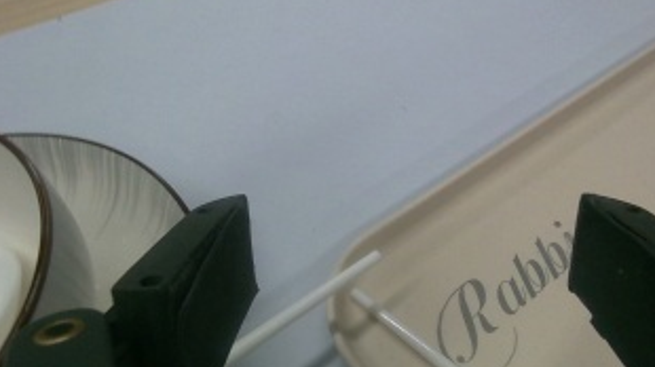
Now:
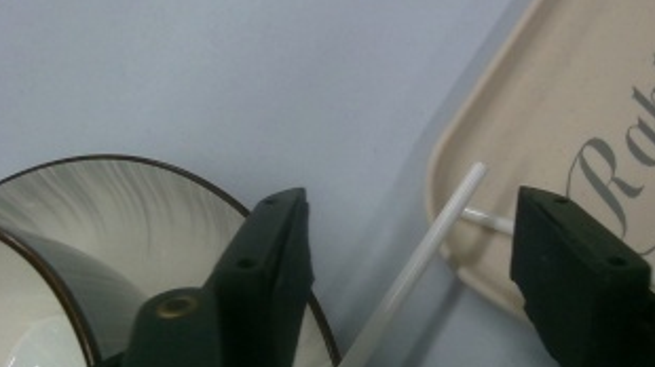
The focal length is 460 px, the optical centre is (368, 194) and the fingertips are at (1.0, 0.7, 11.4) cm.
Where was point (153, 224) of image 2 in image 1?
[115, 212]
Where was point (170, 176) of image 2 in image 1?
[150, 180]
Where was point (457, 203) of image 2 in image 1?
[349, 274]
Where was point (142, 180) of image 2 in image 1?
[127, 175]
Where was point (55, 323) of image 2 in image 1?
[0, 255]
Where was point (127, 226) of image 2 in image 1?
[93, 206]
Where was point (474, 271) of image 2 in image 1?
[350, 345]
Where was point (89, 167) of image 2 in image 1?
[91, 151]
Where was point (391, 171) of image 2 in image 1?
[318, 247]
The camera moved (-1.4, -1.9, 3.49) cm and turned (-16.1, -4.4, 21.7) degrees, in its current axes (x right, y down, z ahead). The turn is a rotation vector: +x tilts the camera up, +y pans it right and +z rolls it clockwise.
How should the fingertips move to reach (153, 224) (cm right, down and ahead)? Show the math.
Match in image 1: (115, 212)
Lens distortion: small
Without the rotation = (115, 212) rotated by (16.1, 4.4, -21.7) degrees = (158, 170)
Parallax in y = 170 - 224 = -54 px
Pixels from centre = 170 - 194 = -24 px
Depth = (focal length · move down - pixels from centre · move ahead) / parallax = (460 · (-1.9) - (-24) · 3.49) / (-54) = (-874 - (-83.76)) / (-54) = -790.24 / (-54) = 14.6 cm
Right of the camera = (x - centre x) · depth / focal length = (153 - 368) · 14.6 / 460 = -6.8 cm
Down from the camera = (y - centre y) · depth / focal length = (224 - 194) · 14.6 / 460 = 1.0 cm
Offset = (right, down, depth) - fingertips = (-6.8, 1.0, 14.6) - (1.0, 0.7, 11.4) = (-7.8, 0.3, 3.2) cm
Between the fingers? no
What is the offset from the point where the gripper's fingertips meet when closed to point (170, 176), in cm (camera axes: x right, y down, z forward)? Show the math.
Match in image 1: (150, 180)
Lens distortion: small
Without the rotation = (150, 180) rotated by (16.1, 4.4, -21.7) degrees = (173, 128)
Parallax in y = 128 - 176 = -48 px
Pixels from centre = 128 - 194 = -66 px
Depth = (focal length · move down - pixels from centre · move ahead) / parallax = (460 · (-1.9) - (-66) · 3.49) / (-48) = (-874 - (-230.34)) / (-48) = -643.66 / (-48) = 13.4 cm
Right of the camera = (x - centre x) · depth / focal length = (170 - 368) · 13.4 / 460 = -5.8 cm
Down from the camera = (y - centre y) · depth / focal length = (176 - 194) · 13.4 / 460 = -0.5 cm
Offset = (right, down, depth) - fingertips = (-5.8, -0.5, 13.4) - (1.0, 0.7, 11.4) = (-6.8, -1.2, 2.0) cm
Between the fingers? no
